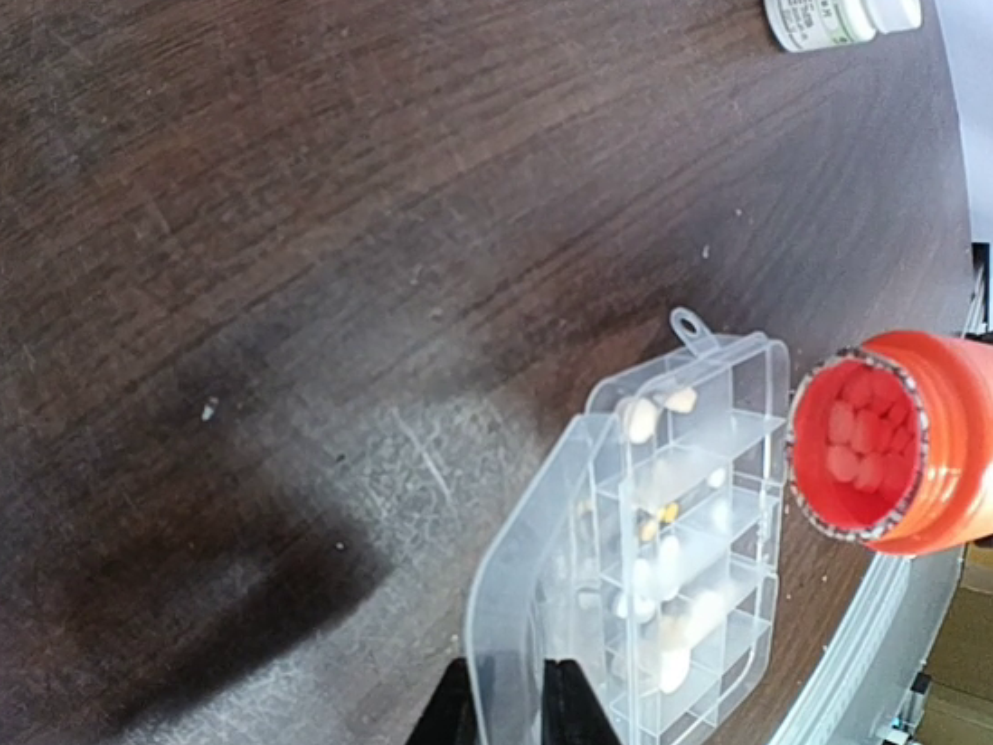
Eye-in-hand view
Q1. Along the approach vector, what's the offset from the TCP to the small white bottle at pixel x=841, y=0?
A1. 0.122 metres

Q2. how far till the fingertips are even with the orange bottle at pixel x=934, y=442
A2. 0.020 metres

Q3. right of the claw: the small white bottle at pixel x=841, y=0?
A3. yes

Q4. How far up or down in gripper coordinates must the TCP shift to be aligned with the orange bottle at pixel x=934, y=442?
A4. 0.034 metres up

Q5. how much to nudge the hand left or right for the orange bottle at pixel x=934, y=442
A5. 0.080 metres to the right

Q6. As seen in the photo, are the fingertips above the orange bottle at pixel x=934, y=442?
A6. no

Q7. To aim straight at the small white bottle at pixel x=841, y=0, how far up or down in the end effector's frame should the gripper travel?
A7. 0.132 metres up

